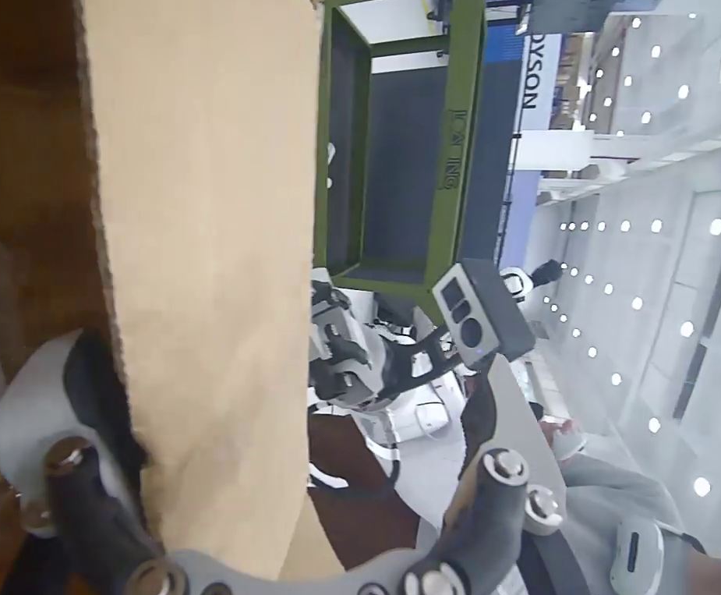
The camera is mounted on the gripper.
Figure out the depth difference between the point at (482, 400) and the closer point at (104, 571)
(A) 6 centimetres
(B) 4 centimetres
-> (A) 6 centimetres
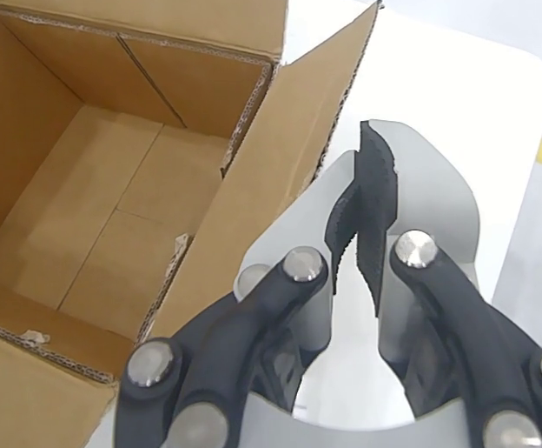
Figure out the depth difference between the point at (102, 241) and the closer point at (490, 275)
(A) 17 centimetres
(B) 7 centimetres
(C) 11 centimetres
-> (C) 11 centimetres
